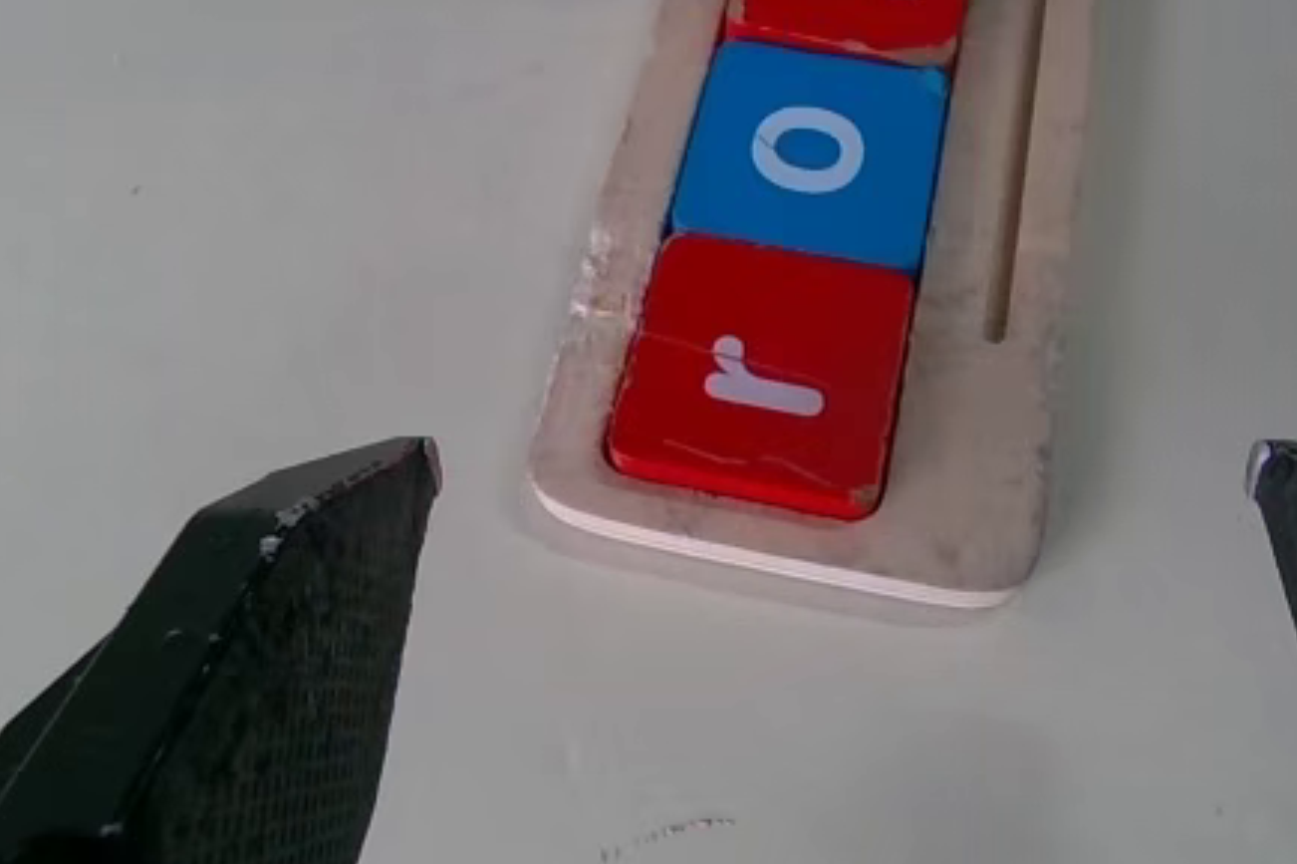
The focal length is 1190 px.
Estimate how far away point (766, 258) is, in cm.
13.9
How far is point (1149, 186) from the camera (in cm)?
16.2
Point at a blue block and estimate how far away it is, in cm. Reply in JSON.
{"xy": [811, 147], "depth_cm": 14.6}
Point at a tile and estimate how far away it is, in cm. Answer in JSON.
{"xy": [757, 390], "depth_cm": 13.2}
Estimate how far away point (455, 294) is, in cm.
15.0
